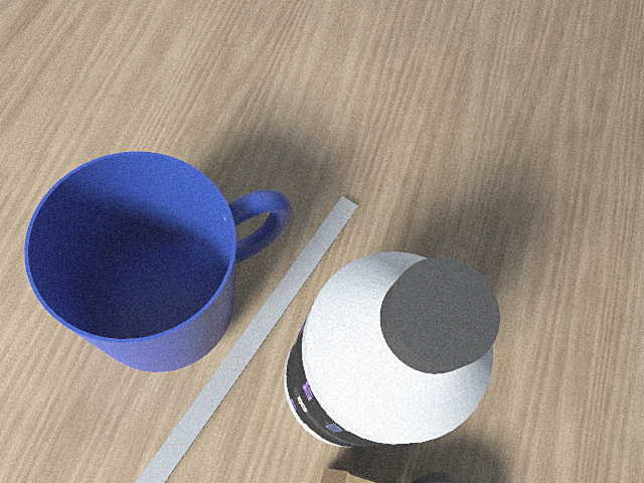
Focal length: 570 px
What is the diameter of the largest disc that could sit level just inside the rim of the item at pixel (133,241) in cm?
7.2
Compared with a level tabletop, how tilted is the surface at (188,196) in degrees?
89
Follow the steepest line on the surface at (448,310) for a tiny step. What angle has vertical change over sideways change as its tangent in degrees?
0
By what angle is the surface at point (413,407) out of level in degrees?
57
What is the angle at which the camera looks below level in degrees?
68
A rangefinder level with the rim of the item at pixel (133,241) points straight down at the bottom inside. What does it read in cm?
8.1
